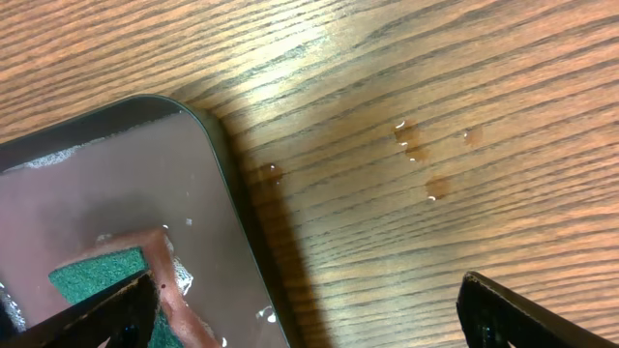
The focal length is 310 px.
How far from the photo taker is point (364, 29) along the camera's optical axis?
0.148 metres

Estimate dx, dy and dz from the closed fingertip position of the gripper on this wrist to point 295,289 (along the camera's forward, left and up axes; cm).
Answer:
(9.1, 0.6, -3.4)

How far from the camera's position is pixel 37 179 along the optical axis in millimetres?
173

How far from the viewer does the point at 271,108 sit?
6.27 inches

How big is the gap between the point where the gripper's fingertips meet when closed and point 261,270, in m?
0.058

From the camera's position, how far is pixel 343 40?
0.490ft

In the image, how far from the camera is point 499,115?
0.504ft

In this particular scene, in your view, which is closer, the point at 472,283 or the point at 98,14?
the point at 472,283

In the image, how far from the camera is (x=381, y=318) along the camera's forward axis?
0.188 metres

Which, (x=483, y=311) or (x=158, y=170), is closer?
(x=483, y=311)

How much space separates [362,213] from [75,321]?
0.435 ft

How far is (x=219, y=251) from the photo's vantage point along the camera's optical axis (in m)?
0.179

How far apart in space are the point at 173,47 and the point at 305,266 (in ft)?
0.445

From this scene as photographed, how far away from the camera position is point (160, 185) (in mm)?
171

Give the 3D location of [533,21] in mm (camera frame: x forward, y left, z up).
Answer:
(142, -104, 69)

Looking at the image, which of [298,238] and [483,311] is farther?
[298,238]

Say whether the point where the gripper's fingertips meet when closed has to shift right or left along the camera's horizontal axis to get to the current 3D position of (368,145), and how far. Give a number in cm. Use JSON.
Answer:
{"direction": "right", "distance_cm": 3.2}

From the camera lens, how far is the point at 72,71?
0.160 metres

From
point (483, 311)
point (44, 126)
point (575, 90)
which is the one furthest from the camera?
point (44, 126)

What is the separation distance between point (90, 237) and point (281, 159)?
123 mm

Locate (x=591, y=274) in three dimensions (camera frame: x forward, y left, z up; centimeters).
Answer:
(17.3, -15.8, -5.6)

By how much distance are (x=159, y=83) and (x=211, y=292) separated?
0.122 meters

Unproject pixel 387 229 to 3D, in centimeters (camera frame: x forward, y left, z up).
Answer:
(17.3, -4.4, -3.1)

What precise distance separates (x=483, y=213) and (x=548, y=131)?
0.167 feet

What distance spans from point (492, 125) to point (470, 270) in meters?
0.082

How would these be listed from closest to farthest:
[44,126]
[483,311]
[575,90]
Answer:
[483,311]
[575,90]
[44,126]

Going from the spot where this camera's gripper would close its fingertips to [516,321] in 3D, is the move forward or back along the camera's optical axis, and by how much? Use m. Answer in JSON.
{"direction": "back", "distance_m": 0.026}
